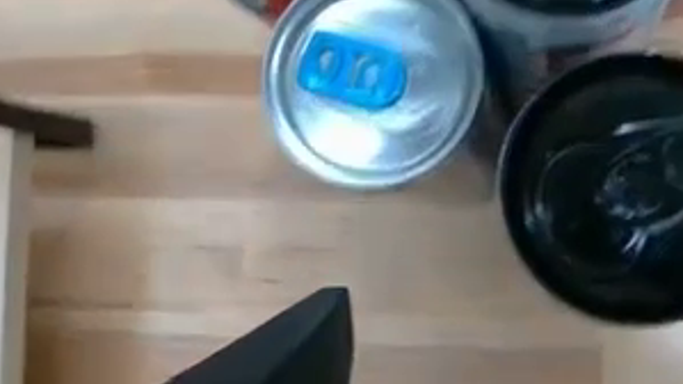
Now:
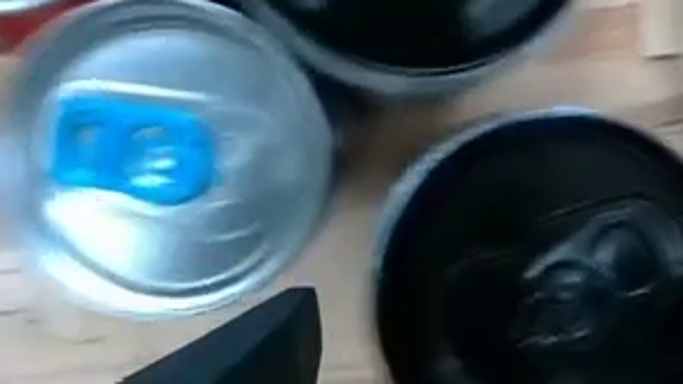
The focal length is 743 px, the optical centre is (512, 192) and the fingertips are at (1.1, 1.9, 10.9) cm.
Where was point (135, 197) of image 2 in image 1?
[351, 103]
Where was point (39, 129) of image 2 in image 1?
[295, 52]
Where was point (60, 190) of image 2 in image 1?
[303, 95]
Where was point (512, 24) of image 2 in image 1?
out of view
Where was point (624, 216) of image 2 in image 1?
out of view
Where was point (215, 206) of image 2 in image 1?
[404, 113]
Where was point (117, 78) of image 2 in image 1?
[349, 23]
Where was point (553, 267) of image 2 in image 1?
[632, 158]
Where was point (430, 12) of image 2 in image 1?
out of view
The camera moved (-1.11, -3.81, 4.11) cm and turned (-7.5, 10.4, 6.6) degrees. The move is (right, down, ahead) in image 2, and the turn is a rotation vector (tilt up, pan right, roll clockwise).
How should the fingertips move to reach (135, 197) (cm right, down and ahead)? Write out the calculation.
Same point in image 1: (351, 103)
Lens distortion: small
Without the rotation = (351, 103) rotated by (7.5, -10.4, -6.6) degrees = (180, 23)
Shift in y = 23 - 197 = -174 px
Pixels from centre = 23 - 192 = -169 px
Depth = (focal length · move down - pixels from centre · move ahead) / shift = (743 · (-3.81) - (-169) · 4.11) / (-174) = (-2830.83 - (-694.59)) / (-174) = -2136.24 / (-174) = 12.3 cm
Right of the camera = (x - centre x) · depth / focal length = (135 - 512) · 12.3 / 743 = -6.2 cm
Down from the camera = (y - centre y) · depth / focal length = (197 - 192) · 12.3 / 743 = 0.1 cm
From the fingertips = (right, down, depth) - fingertips = (-6.2, 0.1, 12.3) - (1.1, 1.9, 10.9) = (-7.3, -1.8, 1.4) cm
Between the fingers? no
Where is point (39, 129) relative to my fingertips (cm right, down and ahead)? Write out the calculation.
Same point in image 1: (295, 52)
Lens distortion: small
Without the rotation = (295, 52) rotated by (7.5, -10.4, -6.6) degrees = (105, -30)
Shift in y = -30 - 129 = -159 px
Pixels from centre = -30 - 192 = -222 px
Depth = (focal length · move down - pixels from centre · move ahead) / shift = (743 · (-3.81) - (-222) · 4.11) / (-159) = (-2830.83 - (-912.42)) / (-159) = -1918.41 / (-159) = 12.1 cm
Right of the camera = (x - centre x) · depth / focal length = (39 - 512) · 12.1 / 743 = -7.7 cm
Down from the camera = (y - centre y) · depth / focal length = (129 - 192) · 12.1 / 743 = -1.0 cm
From the fingertips = (right, down, depth) - fingertips = (-7.7, -1.0, 12.1) - (1.1, 1.9, 10.9) = (-8.8, -2.9, 1.2) cm
Between the fingers? no
